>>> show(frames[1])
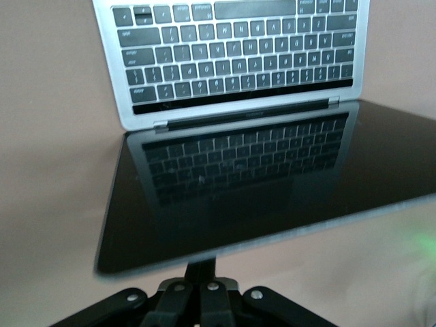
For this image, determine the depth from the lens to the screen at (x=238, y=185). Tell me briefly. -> I'd say 0.175 m.
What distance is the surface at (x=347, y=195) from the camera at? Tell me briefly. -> About 0.152 m from the camera.
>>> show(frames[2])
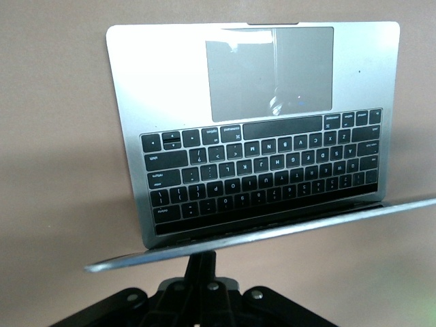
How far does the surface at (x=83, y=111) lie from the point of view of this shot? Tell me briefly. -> Somewhere near 0.231 m.
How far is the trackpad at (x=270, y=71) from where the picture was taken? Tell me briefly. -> The trackpad at (x=270, y=71) sits about 0.260 m away.
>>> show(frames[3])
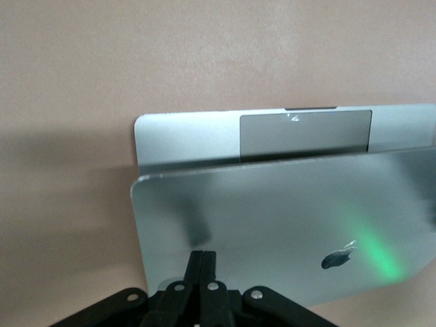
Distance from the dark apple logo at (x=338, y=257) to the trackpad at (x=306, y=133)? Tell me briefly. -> Around 0.120 m, point to point.
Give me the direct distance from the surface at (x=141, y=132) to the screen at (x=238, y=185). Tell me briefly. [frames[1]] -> I'd say 0.160 m.
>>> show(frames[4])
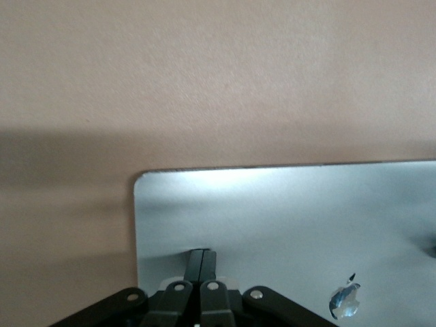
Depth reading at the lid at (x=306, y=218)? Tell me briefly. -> It's about 0.185 m away.
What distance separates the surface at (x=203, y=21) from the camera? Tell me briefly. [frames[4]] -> Estimated at 0.146 m.
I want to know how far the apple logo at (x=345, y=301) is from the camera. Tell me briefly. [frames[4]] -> Somewhere near 0.213 m.
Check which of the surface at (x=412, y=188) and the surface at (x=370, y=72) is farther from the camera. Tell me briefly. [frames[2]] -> That's the surface at (x=412, y=188).
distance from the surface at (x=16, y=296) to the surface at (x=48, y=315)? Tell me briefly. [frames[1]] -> Close to 0.049 m.
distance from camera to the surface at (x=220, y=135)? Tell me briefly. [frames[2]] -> Its depth is about 0.263 m.
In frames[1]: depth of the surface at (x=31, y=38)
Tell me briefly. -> Roughly 0.245 m.
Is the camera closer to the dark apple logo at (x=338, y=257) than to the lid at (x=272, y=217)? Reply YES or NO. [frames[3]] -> NO
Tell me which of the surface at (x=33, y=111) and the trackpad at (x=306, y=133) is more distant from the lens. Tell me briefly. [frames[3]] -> The trackpad at (x=306, y=133) is the more distant one.
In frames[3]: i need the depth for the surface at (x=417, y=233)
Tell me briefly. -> Depth: 0.269 m.
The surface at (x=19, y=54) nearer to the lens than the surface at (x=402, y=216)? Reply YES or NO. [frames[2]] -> YES
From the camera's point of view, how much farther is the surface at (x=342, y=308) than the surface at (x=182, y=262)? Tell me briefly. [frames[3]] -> Depth difference is 0.123 m.
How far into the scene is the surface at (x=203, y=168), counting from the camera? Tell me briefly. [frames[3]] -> Looks like 0.220 m.
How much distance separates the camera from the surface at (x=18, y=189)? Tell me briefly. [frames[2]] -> It's roughly 0.232 m from the lens.
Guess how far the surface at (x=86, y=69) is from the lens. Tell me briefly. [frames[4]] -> Around 0.133 m.
